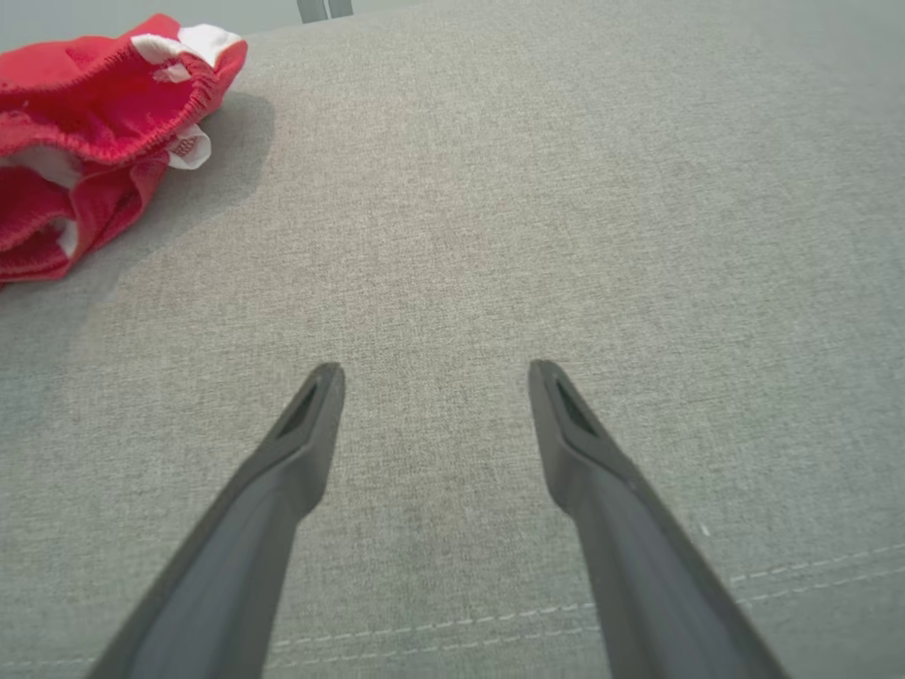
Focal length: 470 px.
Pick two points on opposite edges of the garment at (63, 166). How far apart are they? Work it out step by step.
Physical size ≈ 9.6 cm
Edges: (23, 47), (92, 251)
Size in the image = √((92 - 23)² + (251 - 47)²) = 215 px
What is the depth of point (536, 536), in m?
0.149
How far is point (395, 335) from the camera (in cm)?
18.1
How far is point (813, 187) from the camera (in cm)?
20.0
